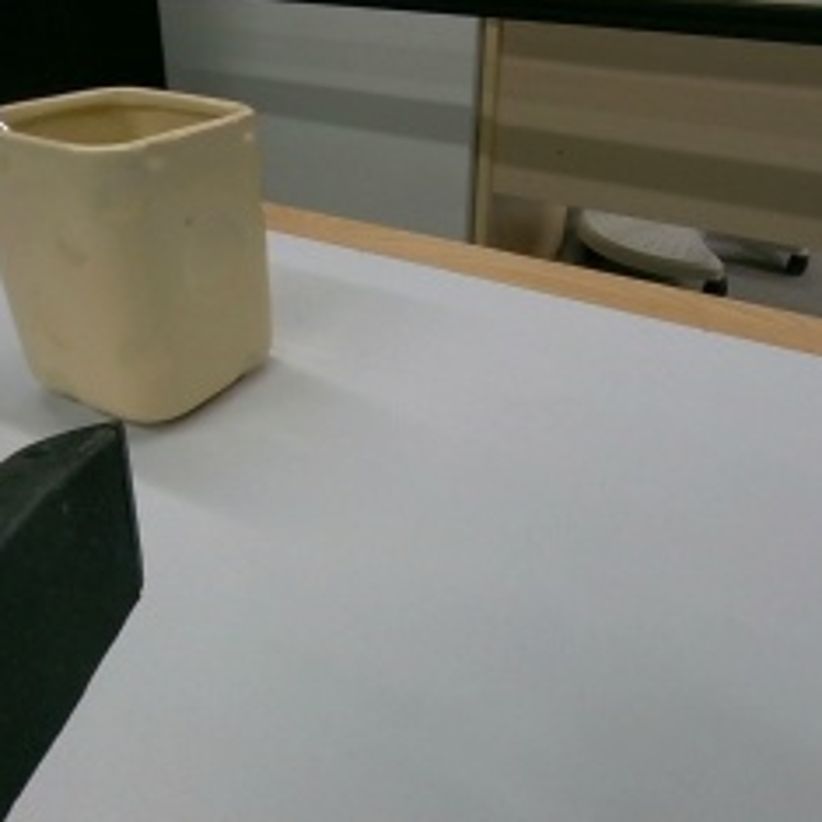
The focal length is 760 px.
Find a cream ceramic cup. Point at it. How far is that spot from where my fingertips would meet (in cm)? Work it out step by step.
Where the fingertips would meet: at (482, 446), depth ≈ 11.2 cm
Cream ceramic cup: at (117, 180), depth ≈ 23.8 cm
Forward = object depth − fingertip depth = 23.8 − 11.2 = 12.6 cm
Right of the fingertips ≈ -10.4 cm
Down from the fingertips ≈ -7.6 cm
Total distance = √(forward² + right² + down²) = √(12.6² + (-10.4)² + (-7.6)²) = 18.0 cm
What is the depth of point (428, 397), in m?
0.320
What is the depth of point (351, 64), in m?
1.502
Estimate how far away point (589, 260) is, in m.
2.045
